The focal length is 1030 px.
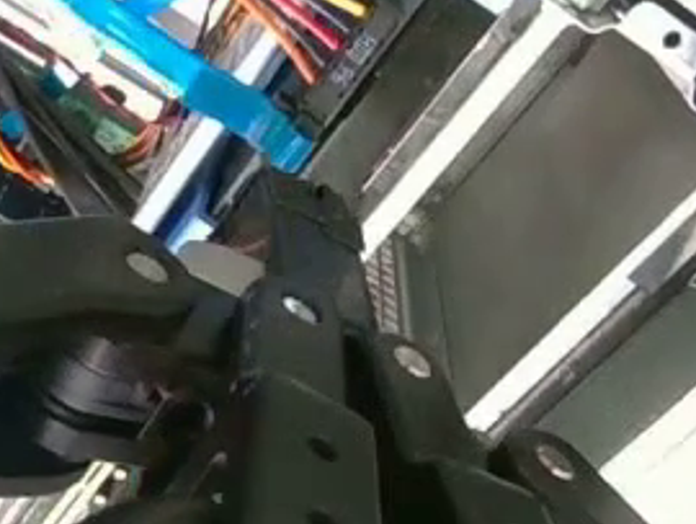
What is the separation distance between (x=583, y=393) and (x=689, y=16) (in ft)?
0.237

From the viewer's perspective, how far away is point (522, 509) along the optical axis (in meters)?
0.106

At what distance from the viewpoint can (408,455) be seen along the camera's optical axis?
0.374 feet

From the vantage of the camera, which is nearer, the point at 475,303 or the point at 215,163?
the point at 215,163

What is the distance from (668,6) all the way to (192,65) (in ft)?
0.273

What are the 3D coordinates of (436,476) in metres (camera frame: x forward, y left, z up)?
(0.106, -0.009, -0.022)

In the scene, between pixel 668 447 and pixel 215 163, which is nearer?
pixel 215 163

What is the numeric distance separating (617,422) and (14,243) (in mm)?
140

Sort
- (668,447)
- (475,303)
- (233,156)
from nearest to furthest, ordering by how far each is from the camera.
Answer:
(233,156)
(475,303)
(668,447)

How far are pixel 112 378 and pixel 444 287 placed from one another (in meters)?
0.225

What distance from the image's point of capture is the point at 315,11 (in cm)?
18.5

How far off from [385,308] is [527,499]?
0.213 meters

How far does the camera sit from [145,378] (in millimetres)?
112

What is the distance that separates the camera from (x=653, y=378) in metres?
0.203

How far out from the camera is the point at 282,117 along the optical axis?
19.3cm

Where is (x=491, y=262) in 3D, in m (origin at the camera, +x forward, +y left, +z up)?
(0.306, -0.041, 0.000)

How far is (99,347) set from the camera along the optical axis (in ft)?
0.355

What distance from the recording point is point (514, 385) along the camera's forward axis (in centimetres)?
21.3

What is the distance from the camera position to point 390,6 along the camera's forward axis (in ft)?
0.617

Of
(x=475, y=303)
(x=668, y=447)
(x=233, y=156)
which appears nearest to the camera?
(x=233, y=156)

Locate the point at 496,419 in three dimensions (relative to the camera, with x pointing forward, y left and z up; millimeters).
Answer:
(216, -30, -33)

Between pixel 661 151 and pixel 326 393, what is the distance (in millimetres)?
146
